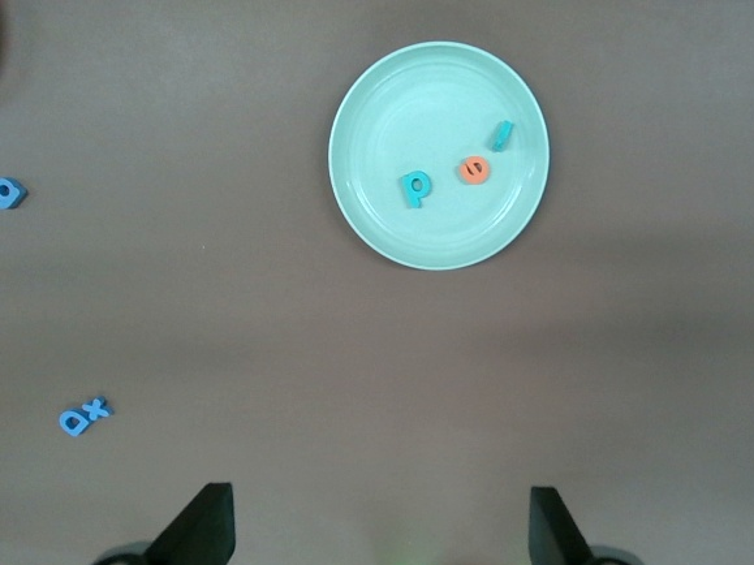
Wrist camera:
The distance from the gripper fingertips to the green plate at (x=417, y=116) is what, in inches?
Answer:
15 in from the fingertips.
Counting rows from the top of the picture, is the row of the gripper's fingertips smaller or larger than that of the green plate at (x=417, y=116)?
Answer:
The row number is larger for the gripper's fingertips.
